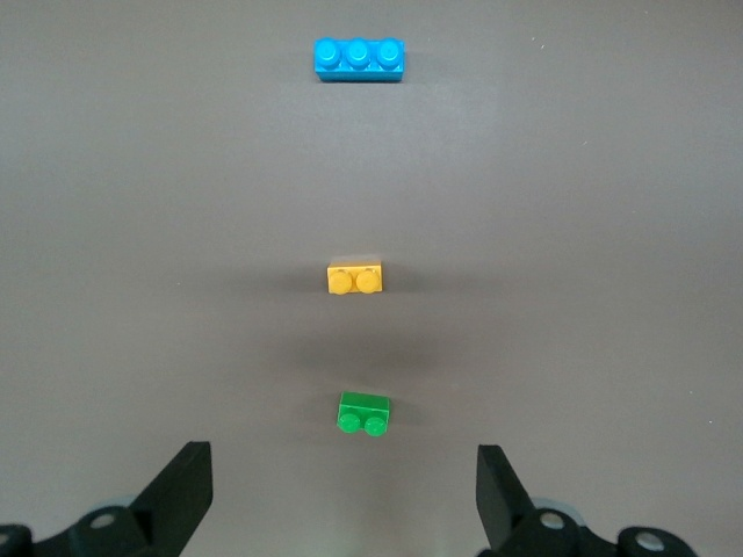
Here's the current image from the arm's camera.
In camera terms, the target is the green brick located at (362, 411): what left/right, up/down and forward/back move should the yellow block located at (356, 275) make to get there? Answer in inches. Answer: 0.2 inches to the right, 6.6 inches down and 1.4 inches forward
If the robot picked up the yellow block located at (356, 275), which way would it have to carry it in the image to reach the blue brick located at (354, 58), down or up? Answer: up
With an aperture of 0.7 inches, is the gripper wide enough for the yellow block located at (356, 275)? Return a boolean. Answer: false
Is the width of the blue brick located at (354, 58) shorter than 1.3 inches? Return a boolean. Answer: false
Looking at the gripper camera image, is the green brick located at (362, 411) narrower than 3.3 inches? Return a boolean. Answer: true
